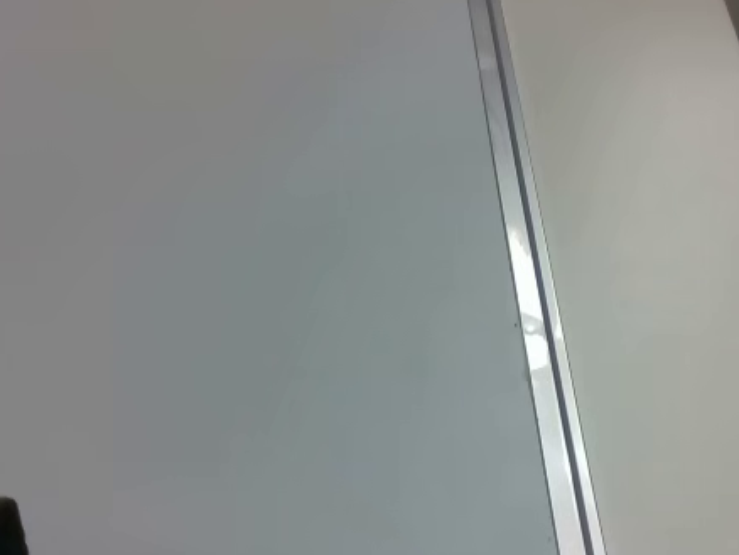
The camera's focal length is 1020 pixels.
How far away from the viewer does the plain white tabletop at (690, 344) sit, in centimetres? 47.4 cm, roughly.
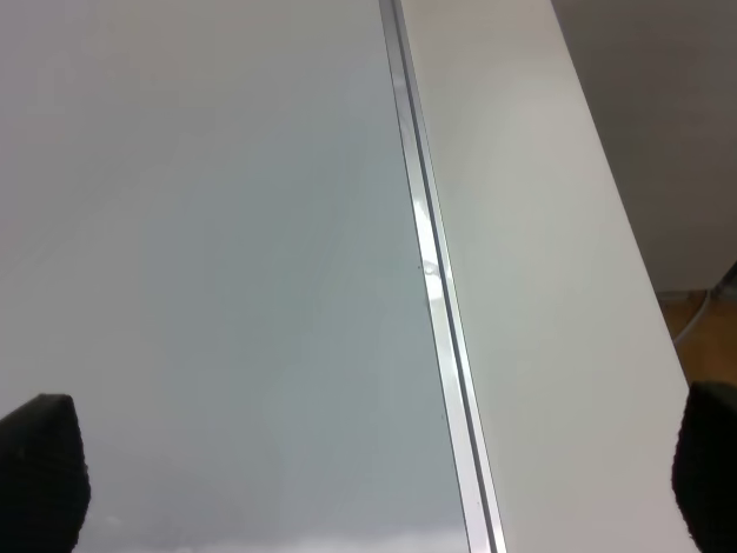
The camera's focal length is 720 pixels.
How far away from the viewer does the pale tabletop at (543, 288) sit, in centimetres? 48.1 cm, roughly.
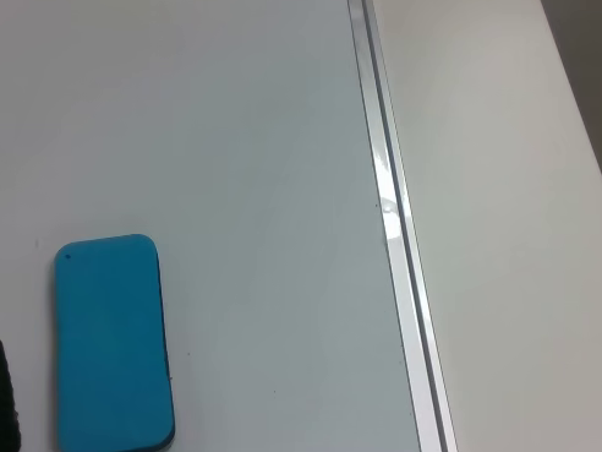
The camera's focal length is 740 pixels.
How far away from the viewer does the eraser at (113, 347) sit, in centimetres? 38.4 cm, roughly.
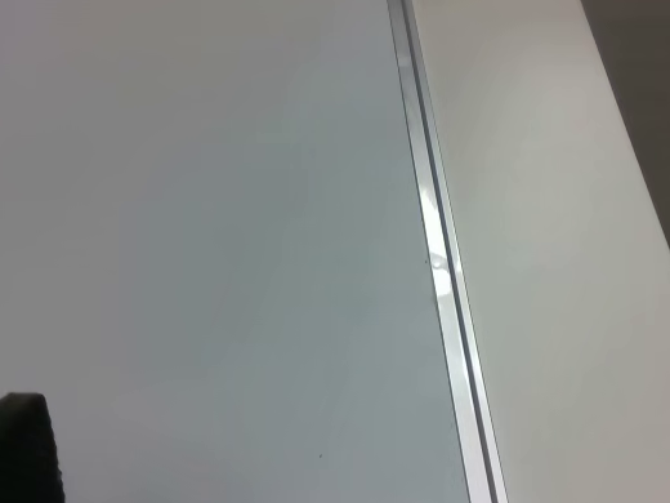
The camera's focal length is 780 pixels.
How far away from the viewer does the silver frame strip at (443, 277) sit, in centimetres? 47.4 cm, roughly.
